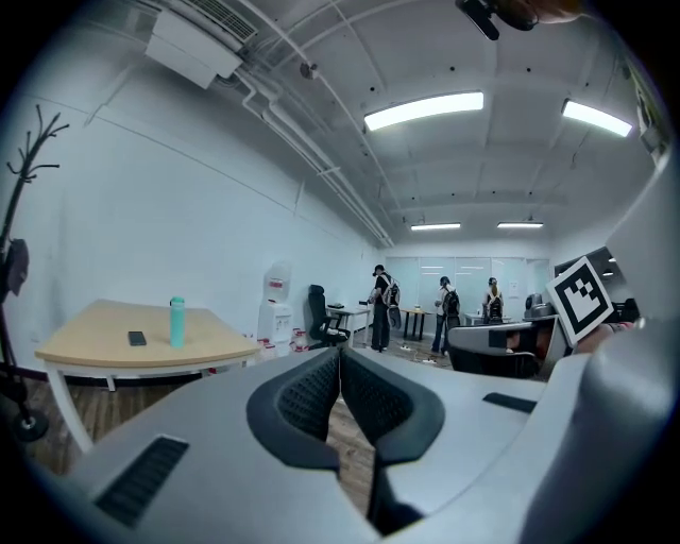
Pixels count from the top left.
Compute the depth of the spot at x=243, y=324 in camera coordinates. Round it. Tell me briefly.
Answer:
About 180 centimetres.
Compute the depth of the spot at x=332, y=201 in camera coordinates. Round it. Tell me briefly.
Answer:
About 360 centimetres.
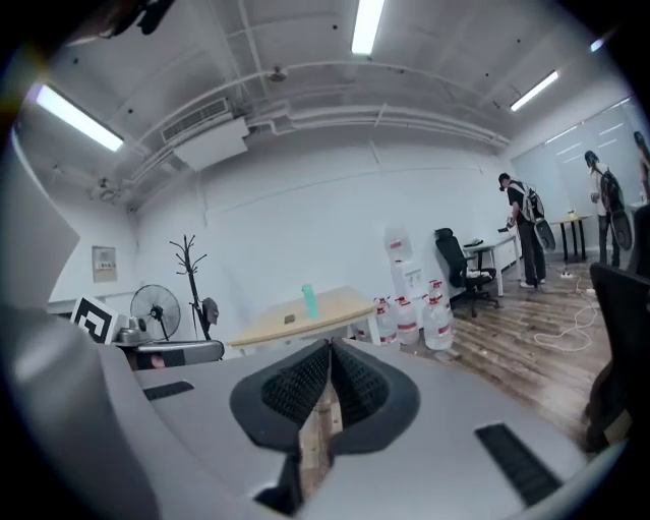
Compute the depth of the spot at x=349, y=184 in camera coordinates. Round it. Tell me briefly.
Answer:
About 223 centimetres.
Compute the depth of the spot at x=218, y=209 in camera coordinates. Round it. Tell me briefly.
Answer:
About 211 centimetres.
